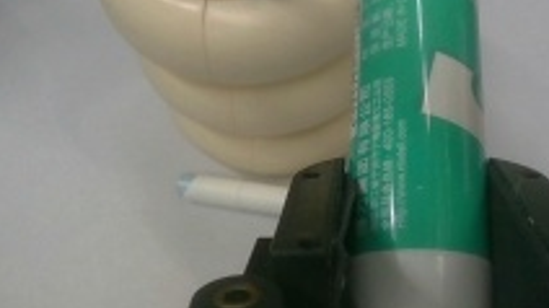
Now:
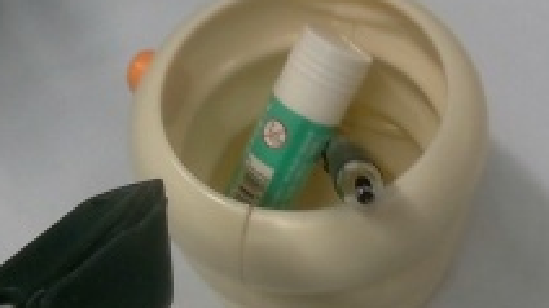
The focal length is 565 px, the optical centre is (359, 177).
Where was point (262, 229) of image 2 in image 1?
[215, 26]
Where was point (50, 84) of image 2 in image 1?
[15, 11]
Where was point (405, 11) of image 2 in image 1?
out of view
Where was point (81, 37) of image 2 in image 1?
out of view
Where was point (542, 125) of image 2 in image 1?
out of view
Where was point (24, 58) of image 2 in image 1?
out of view
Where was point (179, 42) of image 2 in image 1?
out of view
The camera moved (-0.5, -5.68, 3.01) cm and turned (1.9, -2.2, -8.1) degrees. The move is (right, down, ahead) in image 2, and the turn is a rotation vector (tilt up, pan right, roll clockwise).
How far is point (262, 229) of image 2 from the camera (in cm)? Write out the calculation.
In image 1: (215, 26)
Lens distortion: small
With the camera's turn undone = (215, 26) rotated by (-1.9, 2.2, 8.1) degrees = (260, 30)
Parallax in y = 30 - 229 = -199 px
Pixels from centre = 30 - 177 = -147 px
Depth = (focal length * move down - pixels from centre * move ahead) / parallax = (565 * (-5.68) - (-147) * 3.01) / (-199) = (-3209.2 - (-442.47)) / (-199) = -2766.73 / (-199) = 13.9 cm
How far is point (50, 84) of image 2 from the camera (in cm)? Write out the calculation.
In image 1: (15, 11)
Lens distortion: small
With the camera's turn undone = (15, 11) rotated by (-1.9, 2.2, 8.1) degrees = (72, -9)
Parallax in y = -9 - 84 = -93 px
Pixels from centre = -9 - 177 = -186 px
Depth = (focal length * move down - pixels from centre * move ahead) / parallax = (565 * (-5.68) - (-186) * 3.01) / (-93) = (-3209.2 - (-559.86)) / (-93) = -2649.34 / (-93) = 28.5 cm
